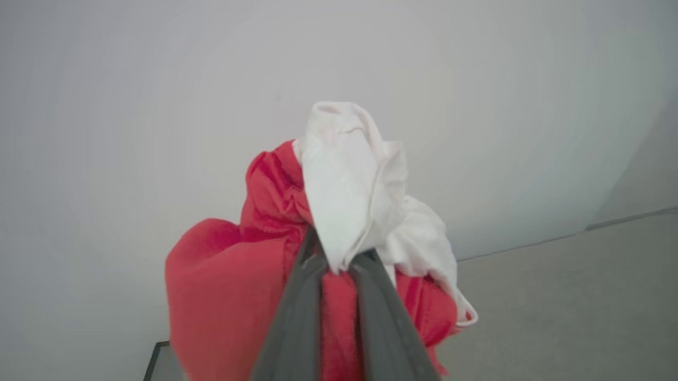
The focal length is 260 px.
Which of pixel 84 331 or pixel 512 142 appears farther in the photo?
pixel 84 331

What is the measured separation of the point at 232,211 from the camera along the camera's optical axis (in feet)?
1.765

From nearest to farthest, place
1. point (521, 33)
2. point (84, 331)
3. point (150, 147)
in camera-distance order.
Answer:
point (521, 33) < point (150, 147) < point (84, 331)

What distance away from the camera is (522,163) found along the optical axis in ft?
1.558

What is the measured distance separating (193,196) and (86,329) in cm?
44.9

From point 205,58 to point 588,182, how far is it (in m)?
0.727

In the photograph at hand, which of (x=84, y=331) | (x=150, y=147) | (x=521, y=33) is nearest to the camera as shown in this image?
(x=521, y=33)

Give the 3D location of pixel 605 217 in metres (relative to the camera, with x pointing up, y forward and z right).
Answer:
(-0.077, 0.571, 0.618)

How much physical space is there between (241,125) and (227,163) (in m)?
0.083

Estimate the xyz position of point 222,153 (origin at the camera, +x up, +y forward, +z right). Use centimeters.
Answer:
(5.2, 44.9, -19.7)

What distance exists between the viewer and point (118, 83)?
36.0 cm

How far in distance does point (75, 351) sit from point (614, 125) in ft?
3.893

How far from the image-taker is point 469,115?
0.416 m

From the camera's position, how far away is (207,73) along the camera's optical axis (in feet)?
1.192

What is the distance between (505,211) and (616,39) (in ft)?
1.112

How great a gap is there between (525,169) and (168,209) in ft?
2.293

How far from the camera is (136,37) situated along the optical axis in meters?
0.330

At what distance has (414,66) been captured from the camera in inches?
14.50

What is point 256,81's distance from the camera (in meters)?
0.373

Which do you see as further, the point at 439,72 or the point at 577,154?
the point at 577,154

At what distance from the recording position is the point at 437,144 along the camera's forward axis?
448 mm

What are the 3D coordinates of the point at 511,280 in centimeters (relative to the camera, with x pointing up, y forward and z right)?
(-17.7, 47.1, 32.2)

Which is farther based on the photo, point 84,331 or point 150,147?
point 84,331
